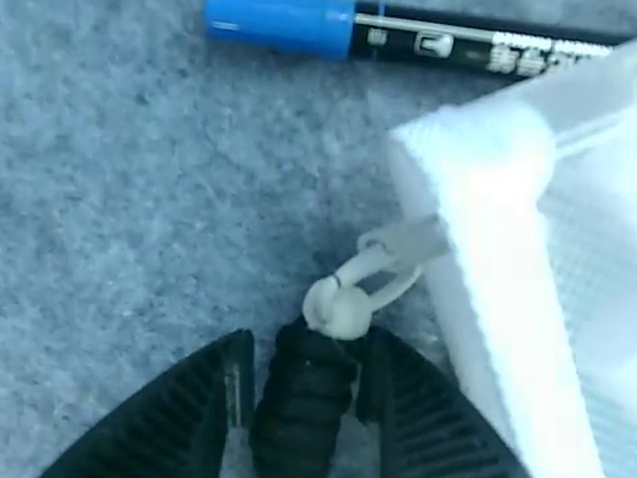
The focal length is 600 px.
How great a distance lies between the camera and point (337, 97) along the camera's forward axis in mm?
116

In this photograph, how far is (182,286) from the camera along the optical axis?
0.12m

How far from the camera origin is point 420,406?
0.331 ft

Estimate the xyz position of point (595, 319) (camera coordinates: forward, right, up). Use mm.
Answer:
(126, 57, -16)

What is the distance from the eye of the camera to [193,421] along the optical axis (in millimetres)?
98

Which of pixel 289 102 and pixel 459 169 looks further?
pixel 289 102

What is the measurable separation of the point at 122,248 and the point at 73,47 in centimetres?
4.1

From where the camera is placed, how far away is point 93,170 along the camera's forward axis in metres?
0.12

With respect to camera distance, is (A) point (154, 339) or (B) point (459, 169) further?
(A) point (154, 339)

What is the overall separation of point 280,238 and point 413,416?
44 mm

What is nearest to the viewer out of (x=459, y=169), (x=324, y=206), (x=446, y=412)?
(x=459, y=169)

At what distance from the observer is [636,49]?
0.10 meters

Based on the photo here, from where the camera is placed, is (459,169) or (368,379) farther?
(368,379)

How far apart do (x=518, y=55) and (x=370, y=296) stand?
5.2 cm

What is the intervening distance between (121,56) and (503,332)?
85mm

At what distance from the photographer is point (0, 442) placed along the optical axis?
0.440 feet

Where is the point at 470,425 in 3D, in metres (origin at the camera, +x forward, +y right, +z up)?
(0.097, 0.024, -0.030)

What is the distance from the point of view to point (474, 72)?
0.11 metres

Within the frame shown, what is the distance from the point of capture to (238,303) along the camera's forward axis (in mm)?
126

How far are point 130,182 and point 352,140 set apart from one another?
4.5cm

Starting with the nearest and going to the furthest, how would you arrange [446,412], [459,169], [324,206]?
[459,169] < [446,412] < [324,206]

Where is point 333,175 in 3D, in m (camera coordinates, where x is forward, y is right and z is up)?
(0.119, 0.003, 0.013)

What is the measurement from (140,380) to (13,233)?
0.04m
